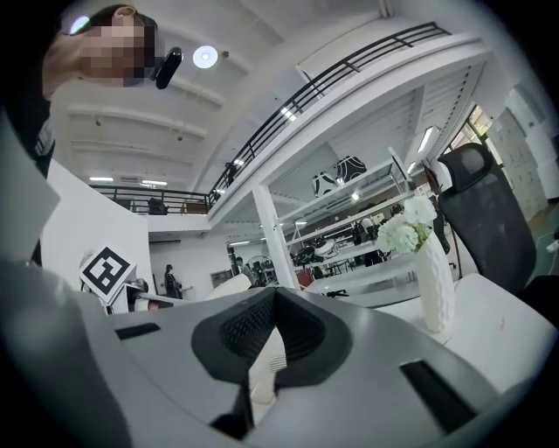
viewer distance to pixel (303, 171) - 9.3 feet.
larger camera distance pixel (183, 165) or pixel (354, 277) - Pixel (183, 165).
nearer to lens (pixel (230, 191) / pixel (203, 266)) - Pixel (230, 191).
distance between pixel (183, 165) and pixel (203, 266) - 15.7 feet.
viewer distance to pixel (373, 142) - 7.2 feet.
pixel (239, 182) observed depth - 8.6 feet.
